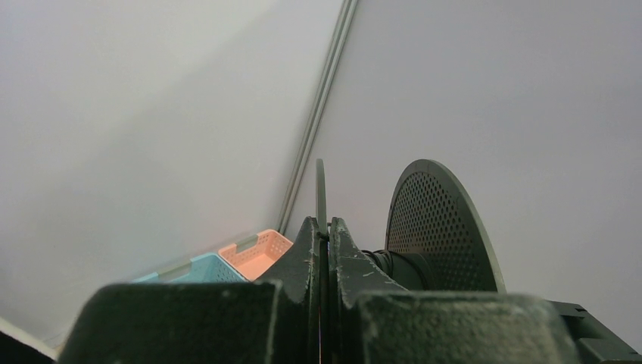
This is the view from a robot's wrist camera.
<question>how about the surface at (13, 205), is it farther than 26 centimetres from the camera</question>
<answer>Yes</answer>
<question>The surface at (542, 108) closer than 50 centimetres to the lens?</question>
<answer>No</answer>
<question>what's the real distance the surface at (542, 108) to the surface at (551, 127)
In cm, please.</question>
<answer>About 4.6 centimetres</answer>
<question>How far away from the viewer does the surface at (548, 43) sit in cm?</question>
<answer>About 69.1 centimetres</answer>
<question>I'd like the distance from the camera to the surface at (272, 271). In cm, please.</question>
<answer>About 8.8 centimetres</answer>
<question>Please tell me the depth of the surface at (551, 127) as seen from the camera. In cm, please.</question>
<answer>About 71.4 centimetres</answer>
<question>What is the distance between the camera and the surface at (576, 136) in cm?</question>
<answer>About 69.3 centimetres</answer>
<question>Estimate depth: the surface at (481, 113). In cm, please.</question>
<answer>About 78.0 centimetres</answer>
